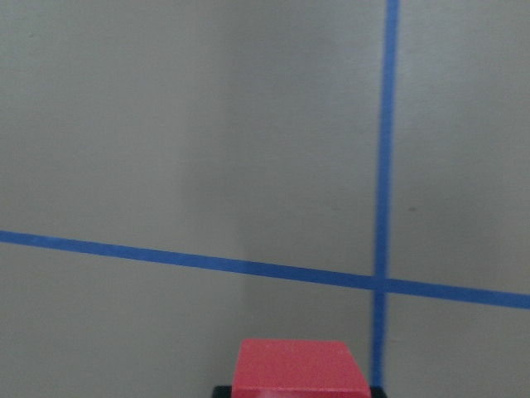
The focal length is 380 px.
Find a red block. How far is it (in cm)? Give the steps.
Pixel: (273, 368)
Edge pixels: (236, 368), (358, 368)
Size in the image = 358 - 236 = 122 px
Physical size ≈ 4.8 cm
Depth = focal length · physical size / size in the image = 380 · 4.8 / 122 = 15.0 cm
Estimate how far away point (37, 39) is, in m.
0.358
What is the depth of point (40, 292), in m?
0.324
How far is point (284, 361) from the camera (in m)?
0.154
